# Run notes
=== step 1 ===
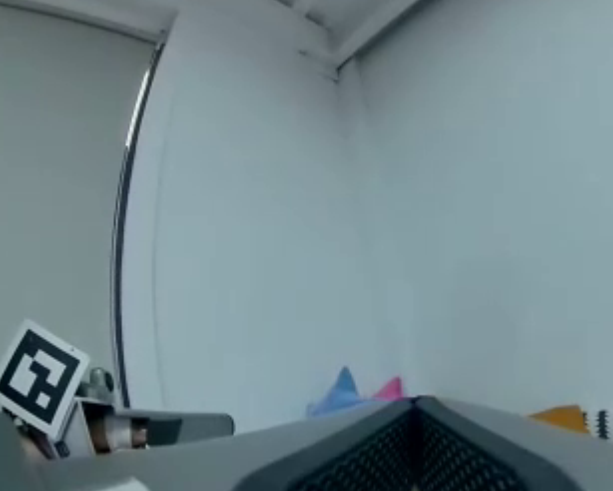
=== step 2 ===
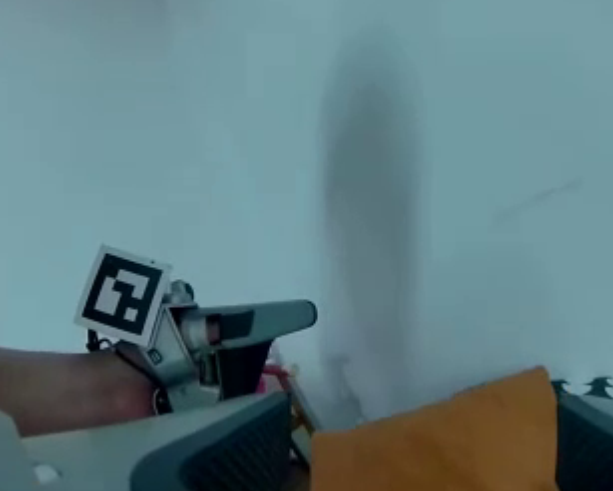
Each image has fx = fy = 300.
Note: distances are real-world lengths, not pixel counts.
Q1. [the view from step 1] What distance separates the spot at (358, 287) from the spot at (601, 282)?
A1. 100.5cm.

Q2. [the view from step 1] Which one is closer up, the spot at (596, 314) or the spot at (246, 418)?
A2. The spot at (596, 314).

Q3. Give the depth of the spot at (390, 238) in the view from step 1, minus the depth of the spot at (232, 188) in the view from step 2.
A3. 40.9cm.

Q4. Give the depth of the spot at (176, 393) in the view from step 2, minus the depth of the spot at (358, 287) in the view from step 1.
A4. -113.7cm.

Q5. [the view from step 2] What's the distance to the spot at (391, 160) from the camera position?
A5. 47.2cm.

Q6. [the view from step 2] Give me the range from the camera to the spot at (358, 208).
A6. 56.6cm.

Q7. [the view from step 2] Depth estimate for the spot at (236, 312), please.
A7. 25.6cm.

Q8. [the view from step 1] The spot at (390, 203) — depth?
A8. 143.4cm.

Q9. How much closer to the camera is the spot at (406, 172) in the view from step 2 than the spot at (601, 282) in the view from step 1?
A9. 16.3cm.

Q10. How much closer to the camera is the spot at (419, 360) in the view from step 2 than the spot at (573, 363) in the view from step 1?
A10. 12.3cm.

